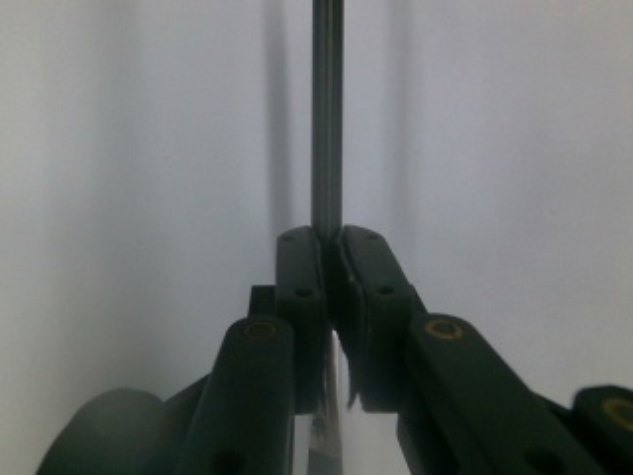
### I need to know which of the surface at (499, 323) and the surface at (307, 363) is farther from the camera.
surface at (499, 323)

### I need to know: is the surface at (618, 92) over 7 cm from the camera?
yes

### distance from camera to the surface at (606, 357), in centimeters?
15.6

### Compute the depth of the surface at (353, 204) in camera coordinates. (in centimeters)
15.2

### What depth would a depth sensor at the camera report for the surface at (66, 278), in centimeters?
14.3

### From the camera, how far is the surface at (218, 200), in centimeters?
14.8

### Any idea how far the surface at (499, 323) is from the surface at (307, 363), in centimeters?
10.3

